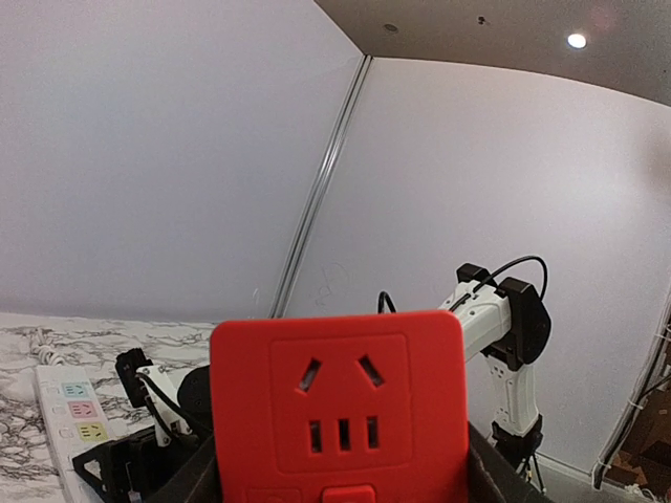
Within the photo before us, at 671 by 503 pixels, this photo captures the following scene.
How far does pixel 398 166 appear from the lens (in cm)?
97.9

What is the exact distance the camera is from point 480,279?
379mm

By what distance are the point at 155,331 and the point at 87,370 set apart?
0.246m

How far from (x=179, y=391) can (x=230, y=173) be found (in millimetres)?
701

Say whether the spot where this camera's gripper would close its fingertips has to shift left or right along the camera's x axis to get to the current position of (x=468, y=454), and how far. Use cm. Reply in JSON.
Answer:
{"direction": "right", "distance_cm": 3.0}

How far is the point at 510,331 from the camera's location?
35.0cm

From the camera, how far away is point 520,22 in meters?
1.384

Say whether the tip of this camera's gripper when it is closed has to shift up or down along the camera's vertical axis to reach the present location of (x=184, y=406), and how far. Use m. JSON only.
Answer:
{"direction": "down", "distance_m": 0.050}

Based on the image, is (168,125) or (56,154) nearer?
(56,154)

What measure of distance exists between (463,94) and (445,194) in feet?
1.014

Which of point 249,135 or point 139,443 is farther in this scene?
point 249,135

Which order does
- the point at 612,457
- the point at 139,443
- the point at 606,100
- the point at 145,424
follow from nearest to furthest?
1. the point at 139,443
2. the point at 145,424
3. the point at 612,457
4. the point at 606,100

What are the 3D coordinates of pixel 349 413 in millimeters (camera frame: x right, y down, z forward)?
(2, 34, 73)

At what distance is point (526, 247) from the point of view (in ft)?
2.516

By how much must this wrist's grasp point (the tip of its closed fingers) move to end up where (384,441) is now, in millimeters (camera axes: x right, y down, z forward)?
(9, -12, -20)

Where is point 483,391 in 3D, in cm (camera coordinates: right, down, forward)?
(33.8, 31.5, 75.9)

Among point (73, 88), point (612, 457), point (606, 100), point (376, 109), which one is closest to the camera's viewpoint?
point (73, 88)

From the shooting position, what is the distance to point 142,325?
0.688 metres

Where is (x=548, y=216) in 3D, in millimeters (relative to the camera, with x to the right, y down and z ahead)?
(495, -102, 746)

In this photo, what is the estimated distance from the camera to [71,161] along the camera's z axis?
1.701ft

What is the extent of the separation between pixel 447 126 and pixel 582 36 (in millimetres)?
1214

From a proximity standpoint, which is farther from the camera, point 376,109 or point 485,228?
point 376,109

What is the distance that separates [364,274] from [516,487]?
3.040ft

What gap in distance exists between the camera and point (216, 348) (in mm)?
76

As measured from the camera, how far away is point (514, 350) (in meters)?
0.358

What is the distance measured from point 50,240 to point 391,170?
87.1 cm

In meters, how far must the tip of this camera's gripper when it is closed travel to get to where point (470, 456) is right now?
0.036
